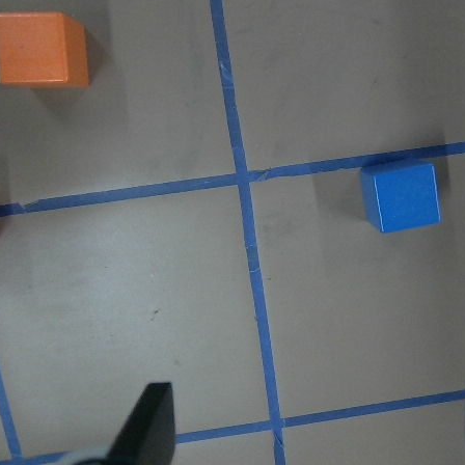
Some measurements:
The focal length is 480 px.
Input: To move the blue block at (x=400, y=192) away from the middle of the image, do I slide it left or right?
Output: right
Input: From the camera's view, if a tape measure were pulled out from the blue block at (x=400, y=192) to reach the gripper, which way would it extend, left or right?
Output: left
